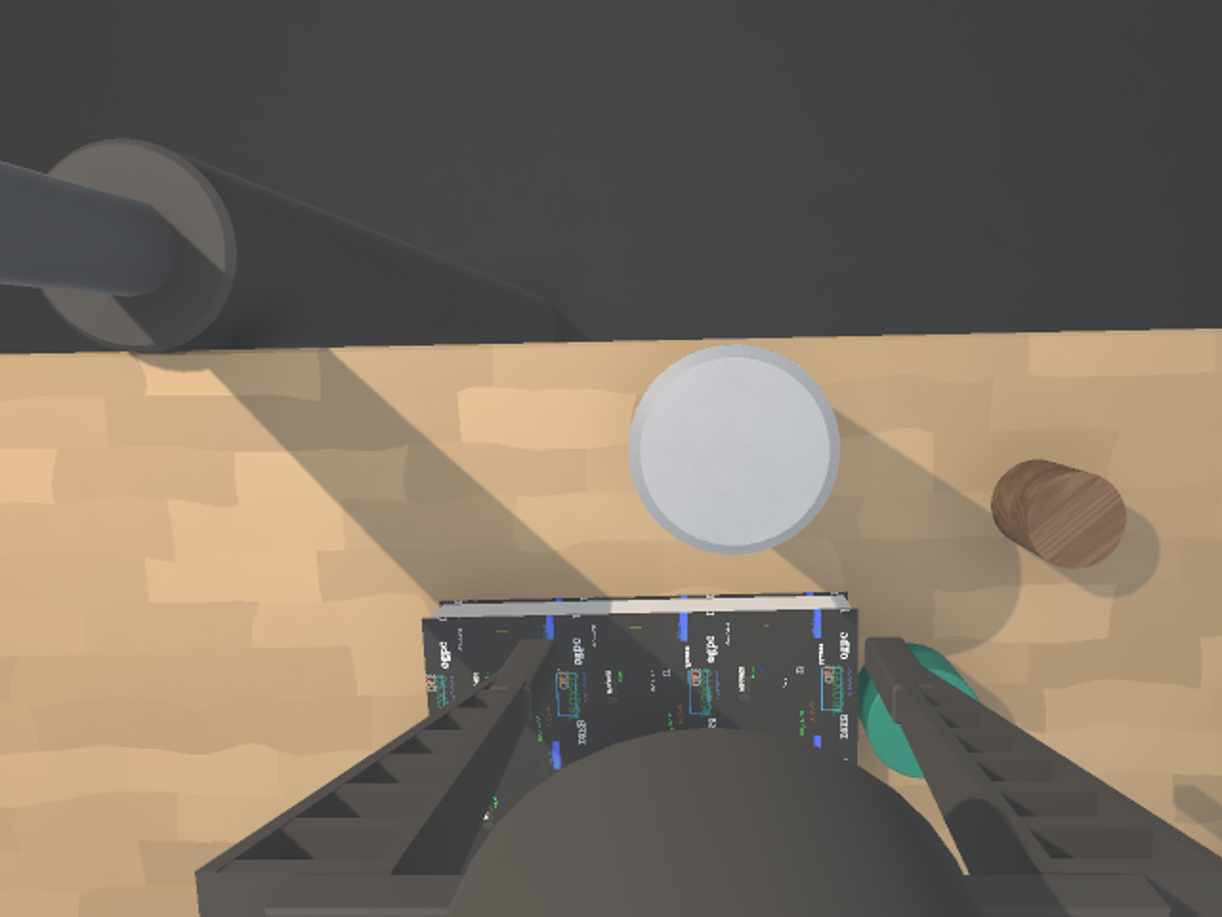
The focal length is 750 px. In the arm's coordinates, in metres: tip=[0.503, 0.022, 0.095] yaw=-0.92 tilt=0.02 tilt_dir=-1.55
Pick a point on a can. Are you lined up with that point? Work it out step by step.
Can: at (734, 449)
Spot straight below the gripper: (703, 497)
Error right in the image ≈ 0.009 m
Error up in the image ≈ 0.038 m
Image right, in the arm's axes = (cos(yaw), sin(yaw)) = (cos(-0.92), sin(-0.92)) = (0.606, -0.796)
Image up, in the arm's axes = (-sin(yaw), cos(yaw)) = (0.796, 0.606)
Move = error right * image right + error up * image up = 0.009 * (0.606, -0.796) + 0.038 * (0.796, 0.606) = (0.036, 0.016) m
Goal = tip + move = (0.503, 0.022) + (0.036, 0.016) = (0.539, 0.038) m
Distance to move = sqrt(0.036^2 + 0.016^2) = 0.039 m
Lined up (within 0.02 m)? 0.039 >= 0.02, so no
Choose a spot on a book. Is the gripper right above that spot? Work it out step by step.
Book: at (655, 671)
Spot straight below the gripper: (703, 497)
Error right in the image ≈ -0.023 m
Error up in the image ≈ -0.075 m
Image right, in the arm's axes = (cos(yaw), sin(yaw)) = (cos(-0.92), sin(-0.92)) = (0.606, -0.796)
Image up, in the arm's axes = (-sin(yaw), cos(yaw)) = (0.796, 0.606)
Move = error right * image right + error up * image up = -0.023 * (0.606, -0.796) + (-0.075) * (0.796, 0.606) = (-0.074, -0.027) m
Goal = tip + move = (0.503, 0.022) + (-0.074, -0.027) = (0.429, -0.005) m
Distance to move = sqrt((-0.074)^2 + (-0.027)^2) = 0.079 m
Lined up (within 0.02 m)? 0.079 >= 0.02, so no
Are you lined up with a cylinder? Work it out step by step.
Cylinder: at (1058, 512)
Spot straight below the gripper: (703, 497)
Error right in the image ≈ 0.150 m
Error up in the image ≈ -0.001 m
Image right, in the arm's axes = (cos(yaw), sin(yaw)) = (cos(-0.92), sin(-0.92)) = (0.606, -0.796)
Image up, in the arm's axes = (-sin(yaw), cos(yaw)) = (0.796, 0.606)
Move = error right * image right + error up * image up = 0.150 * (0.606, -0.796) + (-0.001) * (0.796, 0.606) = (0.090, -0.120) m
Goal = tip + move = (0.503, 0.022) + (0.090, -0.120) = (0.593, -0.098) m
Distance to move = sqrt(0.090^2 + (-0.120)^2) = 0.150 m
Lined up (within 0.02 m)? 0.150 >= 0.02, so no
